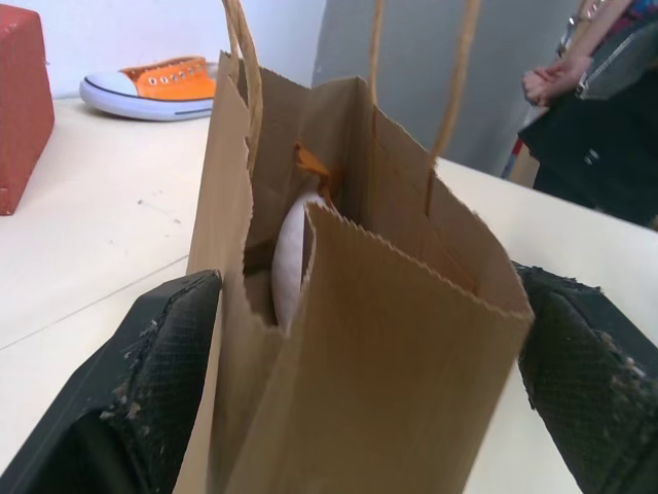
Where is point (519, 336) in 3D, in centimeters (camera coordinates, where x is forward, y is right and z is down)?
(6.8, 3.2, 1.5)

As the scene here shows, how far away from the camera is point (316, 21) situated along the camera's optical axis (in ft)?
2.867

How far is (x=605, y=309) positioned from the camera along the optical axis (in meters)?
0.070

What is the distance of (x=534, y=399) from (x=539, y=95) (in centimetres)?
94.0

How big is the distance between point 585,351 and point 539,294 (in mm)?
14

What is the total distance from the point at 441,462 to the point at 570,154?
0.962m

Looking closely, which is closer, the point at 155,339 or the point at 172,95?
the point at 155,339

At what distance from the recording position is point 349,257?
2.47 inches

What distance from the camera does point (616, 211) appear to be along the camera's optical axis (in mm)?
861

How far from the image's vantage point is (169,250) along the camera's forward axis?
312 mm

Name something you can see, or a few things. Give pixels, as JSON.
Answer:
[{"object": "person", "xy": [596, 114]}, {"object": "white plush toy", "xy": [291, 257]}]

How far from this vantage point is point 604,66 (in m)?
0.143

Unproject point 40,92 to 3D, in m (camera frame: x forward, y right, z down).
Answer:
(0.392, -0.281, -0.154)

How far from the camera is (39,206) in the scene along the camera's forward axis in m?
0.324

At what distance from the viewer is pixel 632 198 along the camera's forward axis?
2.776 feet

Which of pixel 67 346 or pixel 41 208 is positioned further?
pixel 41 208

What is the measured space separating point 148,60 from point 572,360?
2.313ft

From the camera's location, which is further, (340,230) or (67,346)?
(67,346)
